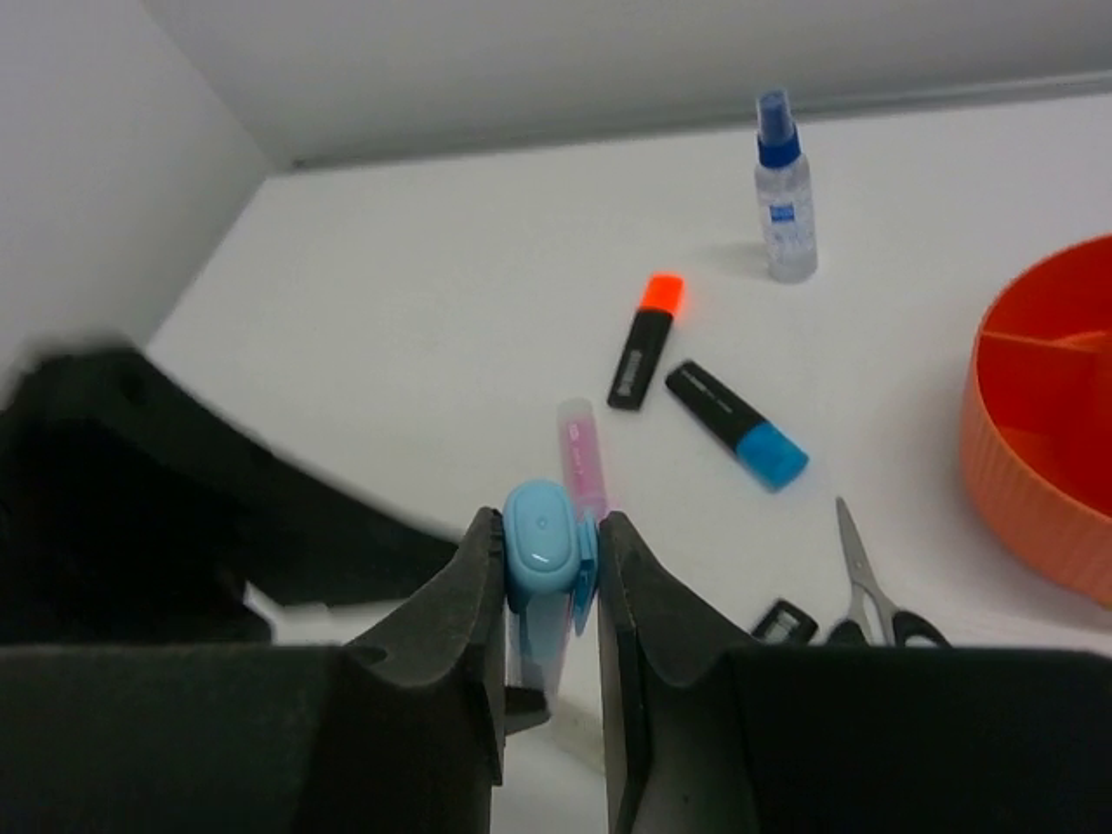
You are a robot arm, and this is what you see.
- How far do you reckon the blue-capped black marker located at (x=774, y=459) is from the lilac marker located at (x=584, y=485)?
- 11.1 centimetres
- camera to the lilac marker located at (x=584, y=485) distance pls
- 41.1 centimetres
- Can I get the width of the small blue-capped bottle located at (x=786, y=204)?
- 3.0 centimetres
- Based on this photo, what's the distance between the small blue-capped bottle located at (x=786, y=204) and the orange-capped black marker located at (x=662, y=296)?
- 10.1 centimetres
